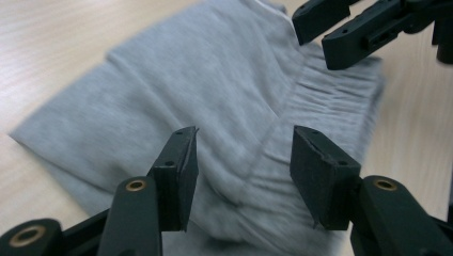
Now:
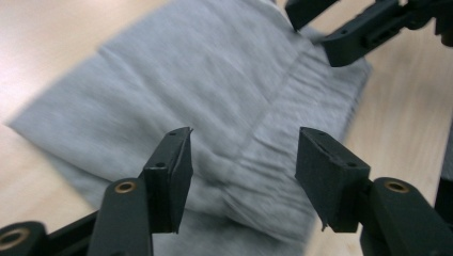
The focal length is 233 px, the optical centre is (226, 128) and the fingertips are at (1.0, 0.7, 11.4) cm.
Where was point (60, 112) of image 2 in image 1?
[67, 119]
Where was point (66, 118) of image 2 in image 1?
[73, 125]
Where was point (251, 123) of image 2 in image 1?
[261, 138]
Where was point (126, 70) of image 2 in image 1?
[134, 78]
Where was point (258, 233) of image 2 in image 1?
out of view
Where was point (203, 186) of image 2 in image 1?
[217, 207]
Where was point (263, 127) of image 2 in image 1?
[273, 142]
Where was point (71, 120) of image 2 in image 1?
[77, 127]
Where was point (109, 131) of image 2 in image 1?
[117, 142]
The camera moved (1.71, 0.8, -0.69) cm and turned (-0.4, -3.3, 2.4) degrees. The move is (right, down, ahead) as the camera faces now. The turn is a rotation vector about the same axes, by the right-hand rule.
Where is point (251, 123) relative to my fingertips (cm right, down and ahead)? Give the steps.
In image 1: (261, 138)
Lens distortion: small
Without the rotation = (261, 138) rotated by (0.4, 3.3, -2.4) degrees = (275, 135)
Parallax in x = 275 − 251 = 24 px
Pixels from centre = 275 − 226 = 49 px
Depth = (focal length × move right − pixels from centre × move ahead) / parallax = (233 × 1.71 − 49 × (-0.69)) / 24 = (398.43 − (-33.81)) / 24 = 432.24 / 24 = 18.0 cm
Right of the camera = (x − centre x) × depth / focal length = (251 − 226) × 18.0 / 233 = 1.9 cm
Down from the camera = (y − centre y) × depth / focal length = (123 − 128) × 18.0 / 233 = -0.4 cm
From the fingertips = (right, down, depth) − fingertips = (1.9, -0.4, 18.0) − (1.0, 0.7, 11.4) = (0.9, -1.1, 6.6) cm
Between the fingers? no
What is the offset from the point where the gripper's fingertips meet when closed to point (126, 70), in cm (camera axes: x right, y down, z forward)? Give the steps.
In image 1: (134, 78)
Lens distortion: small
Without the rotation = (134, 78) rotated by (0.4, 3.3, -2.4) degrees = (147, 81)
Parallax in x = 147 − 126 = 21 px
Pixels from centre = 147 − 226 = -79 px
Depth = (focal length × move right − pixels from centre × move ahead) / parallax = (233 × 1.71 − (-79) × (-0.69)) / 21 = (398.43 − 54.51) / 21 = 343.92 / 21 = 16.4 cm
Right of the camera = (x − centre x) × depth / focal length = (126 − 226) × 16.4 / 233 = -7.0 cm
Down from the camera = (y − centre y) × depth / focal length = (70 − 128) × 16.4 / 233 = -4.1 cm
From the fingertips = (right, down, depth) − fingertips = (-7.0, -4.1, 16.4) − (1.0, 0.7, 11.4) = (-8.0, -4.8, 5.0) cm
Between the fingers? no
